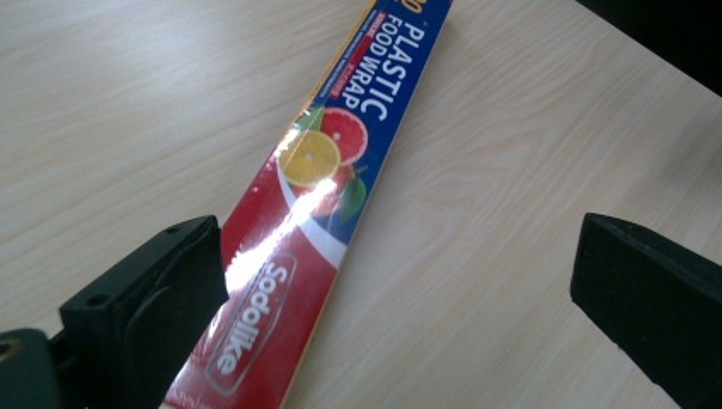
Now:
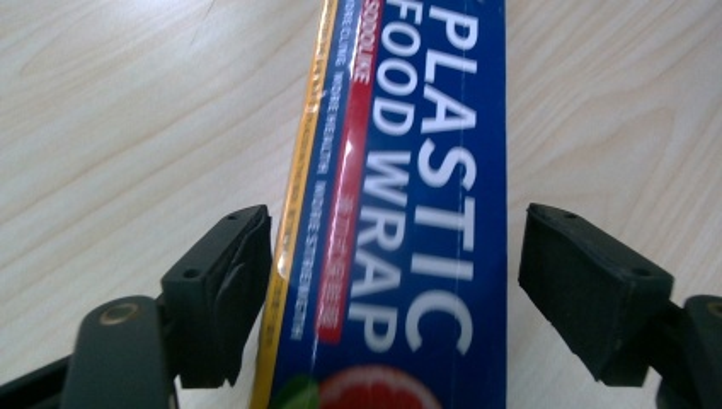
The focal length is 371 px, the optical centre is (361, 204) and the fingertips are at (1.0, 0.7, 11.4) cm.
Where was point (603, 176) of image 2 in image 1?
[502, 160]
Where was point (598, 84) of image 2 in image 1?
[502, 114]
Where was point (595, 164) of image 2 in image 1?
[498, 154]
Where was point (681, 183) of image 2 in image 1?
[547, 167]
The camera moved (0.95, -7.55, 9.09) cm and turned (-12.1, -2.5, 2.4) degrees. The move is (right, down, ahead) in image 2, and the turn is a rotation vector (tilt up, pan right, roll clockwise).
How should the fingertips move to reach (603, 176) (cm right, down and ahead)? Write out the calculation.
Match in image 1: (502, 160)
Lens distortion: small
With the camera's turn undone = (502, 160) rotated by (12.1, 2.5, -2.4) degrees = (525, 69)
Parallax in y = 69 − 176 = -107 px
Pixels from centre = 69 − 204 = -135 px
Depth = (focal length × move down − pixels from centre × move ahead) ÷ parallax = (371 × (-7.55) − (-135) × 9.09) ÷ (-107) = (-2801.05 − (-1227.15)) ÷ (-107) = -1573.9 ÷ (-107) = 14.7 cm
Right of the camera = (x − centre x) × depth ÷ focal length = (603 − 361) × 14.7 ÷ 371 = 9.6 cm
Down from the camera = (y − centre y) × depth ÷ focal length = (176 − 204) × 14.7 ÷ 371 = -1.1 cm
Offset = (right, down, depth) − fingertips = (9.6, -1.1, 14.7) − (1.0, 0.7, 11.4) = (8.6, -1.8, 3.3) cm
Would closing now pinch that exact spot? no
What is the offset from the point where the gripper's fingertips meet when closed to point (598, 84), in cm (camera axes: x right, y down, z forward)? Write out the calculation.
Match in image 1: (502, 114)
Lens distortion: small
With the camera's turn undone = (502, 114) rotated by (12.1, 2.5, -2.4) degrees = (527, 15)
Parallax in x = 527 − 598 = -71 px
Pixels from centre = 527 − 361 = 166 px
Depth = (focal length × move right − pixels from centre × move ahead) ÷ parallax = (371 × 0.95 − 166 × 9.09) ÷ (-71) = (352.45 − 1508.94) ÷ (-71) = -1156.49 ÷ (-71) = 16.3 cm
Right of the camera ≈ 10.5 cm
Down from the camera ≈ -5.4 cm
Offset = (right, down, depth) − fingertips = (10.5, -5.4, 16.3) − (1.0, 0.7, 11.4) = (9.5, -6.1, 4.9) cm
Would closing now pinch that exact spot? no
